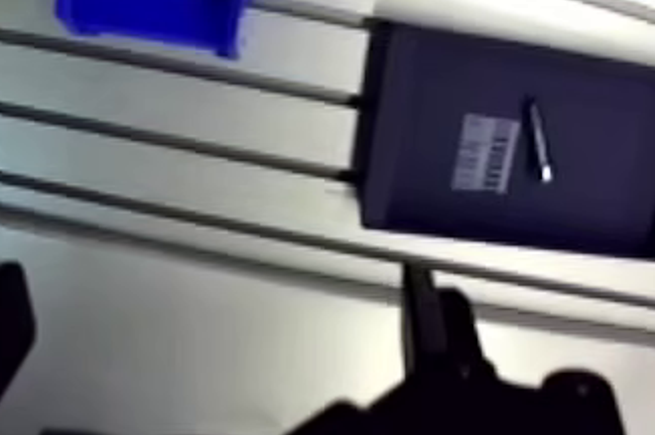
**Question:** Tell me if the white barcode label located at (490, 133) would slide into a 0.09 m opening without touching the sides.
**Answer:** Yes.

